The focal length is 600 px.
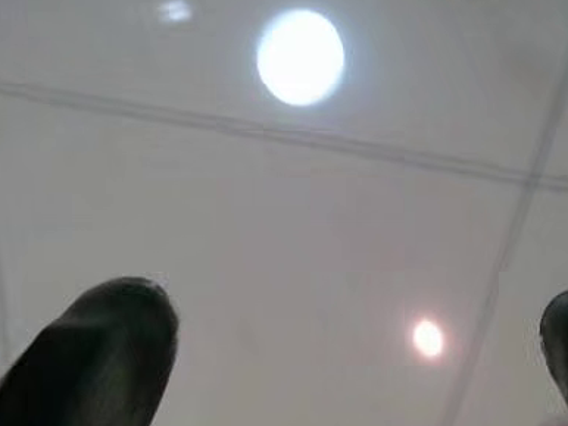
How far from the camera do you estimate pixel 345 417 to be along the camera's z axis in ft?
2.60

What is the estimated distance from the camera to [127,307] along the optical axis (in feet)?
0.29

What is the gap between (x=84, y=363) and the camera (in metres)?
0.07

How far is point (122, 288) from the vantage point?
0.314ft

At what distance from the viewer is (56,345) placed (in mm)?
75

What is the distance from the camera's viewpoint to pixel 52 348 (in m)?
0.07

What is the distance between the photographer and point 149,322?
92 millimetres

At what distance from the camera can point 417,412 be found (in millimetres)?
778

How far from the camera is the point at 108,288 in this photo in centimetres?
9.6
